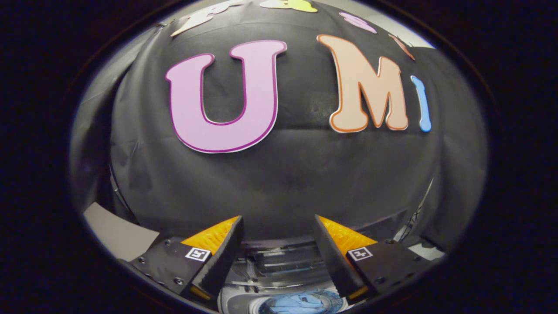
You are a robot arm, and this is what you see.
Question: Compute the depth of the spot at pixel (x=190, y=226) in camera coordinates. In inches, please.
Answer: roughly 14.6 inches

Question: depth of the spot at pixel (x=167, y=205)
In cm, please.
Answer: roughly 33.7 centimeters

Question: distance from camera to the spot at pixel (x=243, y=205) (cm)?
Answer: roughly 34.9 centimeters

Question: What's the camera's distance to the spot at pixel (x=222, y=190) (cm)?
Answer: roughly 33.3 centimeters

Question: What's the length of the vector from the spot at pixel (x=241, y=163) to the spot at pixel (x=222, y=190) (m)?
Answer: roughly 0.102 meters

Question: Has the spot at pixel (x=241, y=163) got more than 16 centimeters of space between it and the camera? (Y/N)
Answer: Y

